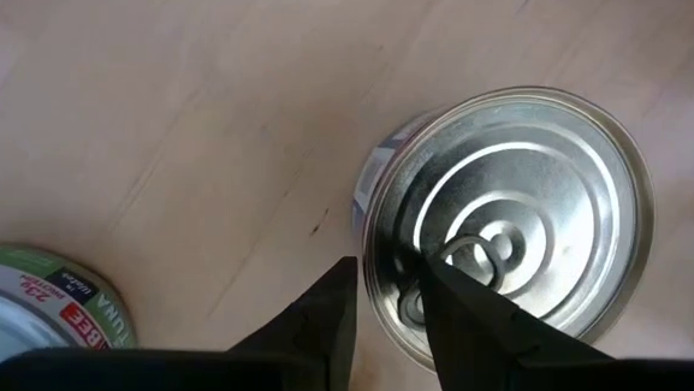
camera depth of the point at 479,268 ... 10.3 cm
further back: the point at 279,323 or the point at 120,307 ... the point at 120,307
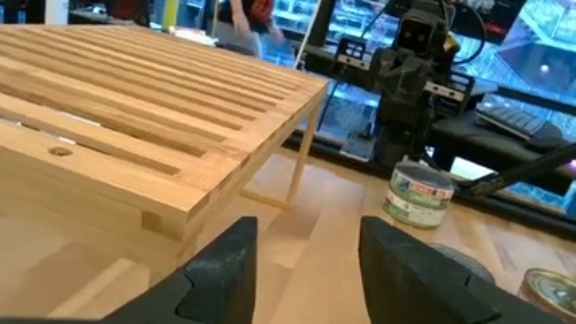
camera depth of the point at 14,8 ... 203.2 cm
further back: the point at 536,253 or the point at 564,277 ... the point at 536,253
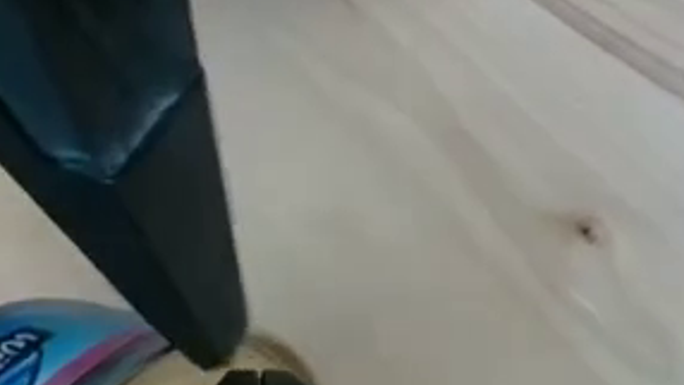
camera depth of the point at 489,13 ... 18.2 cm
further back: the point at 17,101 or the point at 651,312 ... the point at 651,312
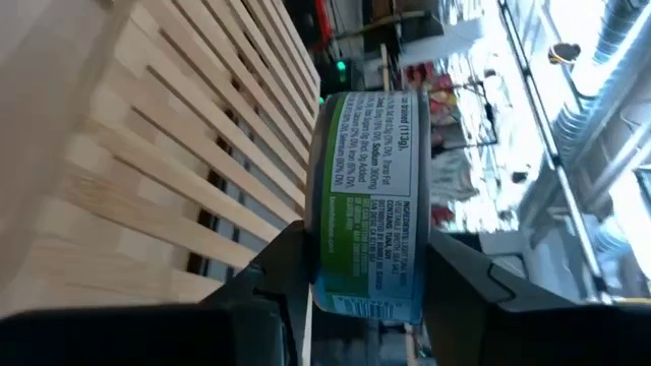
camera depth of the point at 233,36 ... 28.6 cm
further back: the point at 423,238 or the point at 427,60 ... the point at 427,60
